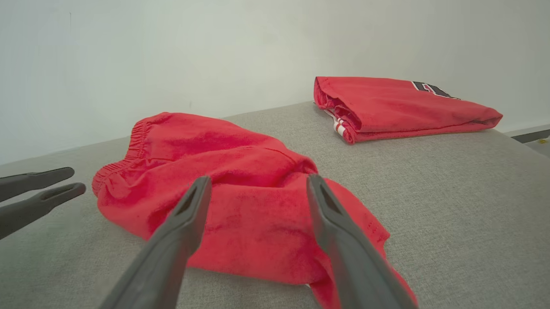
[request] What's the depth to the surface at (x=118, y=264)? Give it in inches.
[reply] ~7.4 in
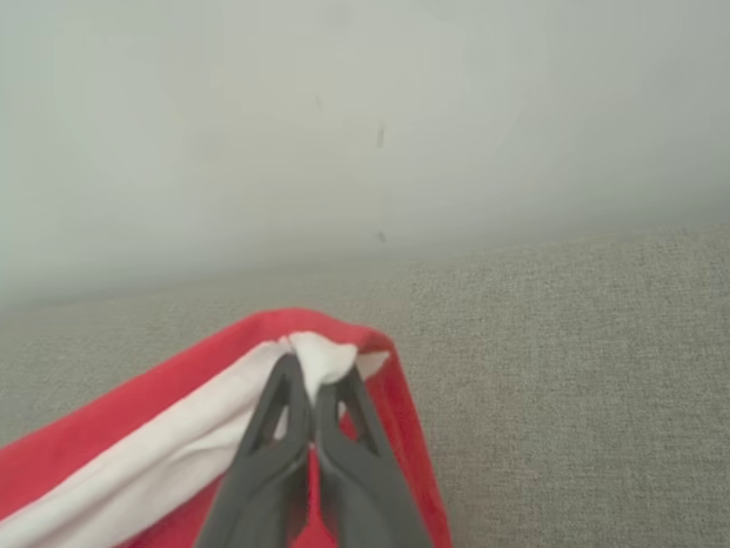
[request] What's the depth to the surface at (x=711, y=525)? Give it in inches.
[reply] ~6.7 in
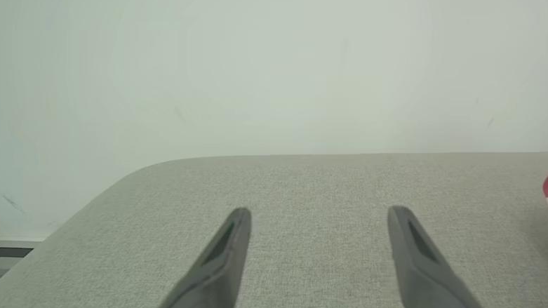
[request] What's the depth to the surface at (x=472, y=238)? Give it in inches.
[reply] ~10.7 in
